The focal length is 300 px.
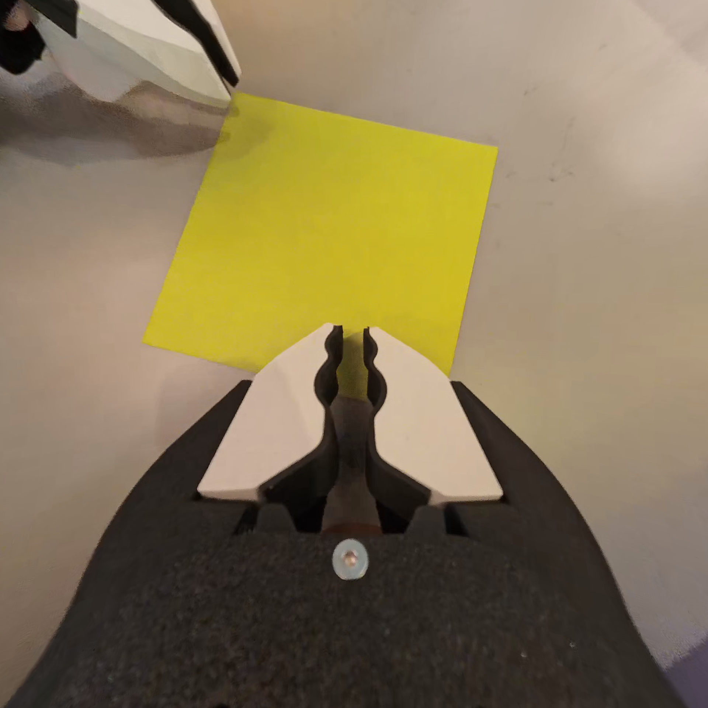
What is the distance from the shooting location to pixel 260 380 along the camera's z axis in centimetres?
9.2

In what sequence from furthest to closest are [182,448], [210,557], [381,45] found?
[381,45], [182,448], [210,557]

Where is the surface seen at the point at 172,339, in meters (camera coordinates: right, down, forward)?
(-0.092, -0.007, 0.150)

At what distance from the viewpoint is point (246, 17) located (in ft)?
0.59

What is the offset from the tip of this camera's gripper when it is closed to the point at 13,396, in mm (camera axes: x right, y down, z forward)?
(-167, 32, 4)

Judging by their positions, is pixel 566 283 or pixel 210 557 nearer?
pixel 210 557

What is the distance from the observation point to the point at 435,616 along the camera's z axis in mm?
43

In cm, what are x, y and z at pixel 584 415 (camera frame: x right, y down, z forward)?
(11.0, 3.0, 14.2)

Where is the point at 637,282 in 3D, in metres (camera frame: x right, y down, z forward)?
(0.145, -0.036, 0.152)

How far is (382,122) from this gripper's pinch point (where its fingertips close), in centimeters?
12.5

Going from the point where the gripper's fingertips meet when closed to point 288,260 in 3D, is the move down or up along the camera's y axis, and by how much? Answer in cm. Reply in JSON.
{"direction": "up", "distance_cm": 3.9}

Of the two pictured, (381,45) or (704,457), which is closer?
(704,457)

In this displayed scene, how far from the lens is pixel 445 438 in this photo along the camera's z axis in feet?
0.25

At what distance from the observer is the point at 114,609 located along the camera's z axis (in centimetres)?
4.6

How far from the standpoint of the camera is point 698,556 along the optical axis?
0.431ft

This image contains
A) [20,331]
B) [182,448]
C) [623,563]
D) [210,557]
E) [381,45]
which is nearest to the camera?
[210,557]

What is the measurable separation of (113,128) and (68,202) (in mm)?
50

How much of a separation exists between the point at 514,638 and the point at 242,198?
0.19m

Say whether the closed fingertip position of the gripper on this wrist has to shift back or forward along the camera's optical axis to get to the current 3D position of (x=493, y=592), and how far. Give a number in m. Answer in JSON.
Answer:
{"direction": "back", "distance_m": 0.097}

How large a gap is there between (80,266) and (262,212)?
0.10 meters

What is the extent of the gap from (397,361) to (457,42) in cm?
20.7

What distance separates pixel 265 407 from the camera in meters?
0.08

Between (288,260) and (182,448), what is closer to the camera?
(182,448)

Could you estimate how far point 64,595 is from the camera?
132 mm

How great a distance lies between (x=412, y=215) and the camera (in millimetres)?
160

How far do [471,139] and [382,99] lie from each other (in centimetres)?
5.6

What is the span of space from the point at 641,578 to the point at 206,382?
0.22 meters
